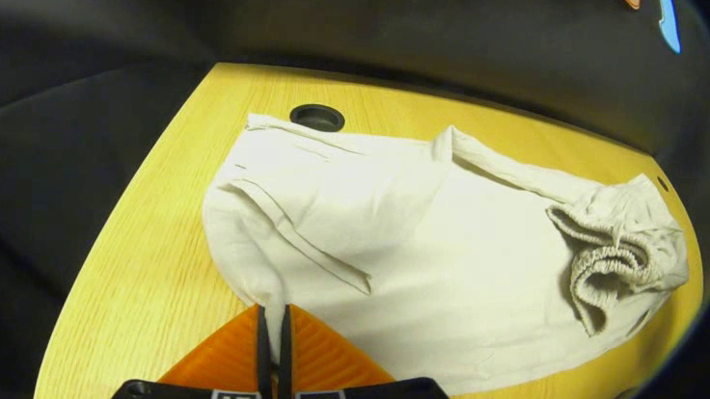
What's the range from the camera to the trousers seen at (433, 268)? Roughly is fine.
The trousers seen at (433, 268) has a depth from the camera of 19 cm.
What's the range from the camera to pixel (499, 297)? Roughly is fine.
Pixel (499, 297) has a depth from the camera of 18 cm.
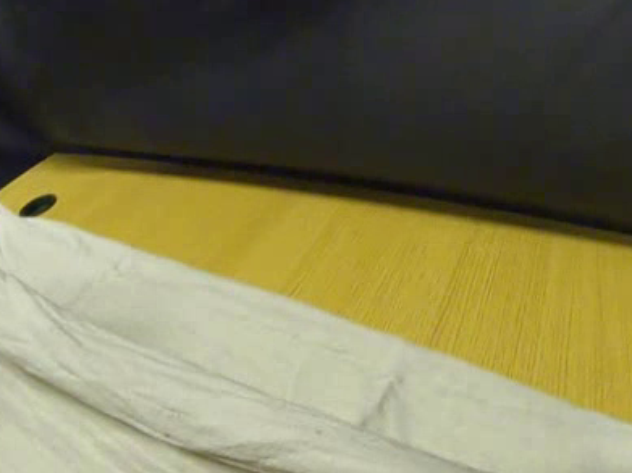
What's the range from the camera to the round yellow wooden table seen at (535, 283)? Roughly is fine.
The round yellow wooden table seen at (535, 283) has a depth from the camera of 38 cm.
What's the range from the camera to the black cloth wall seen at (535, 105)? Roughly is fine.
The black cloth wall seen at (535, 105) has a depth from the camera of 35 cm.
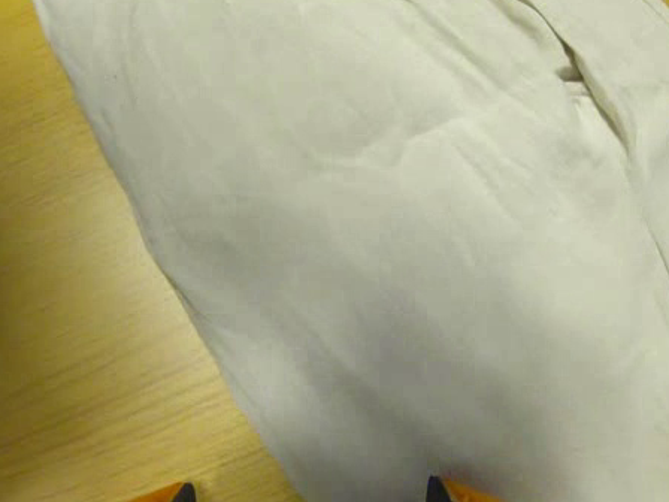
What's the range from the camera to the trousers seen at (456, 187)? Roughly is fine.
The trousers seen at (456, 187) has a depth from the camera of 17 cm.
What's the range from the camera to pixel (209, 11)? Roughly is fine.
Pixel (209, 11) has a depth from the camera of 18 cm.
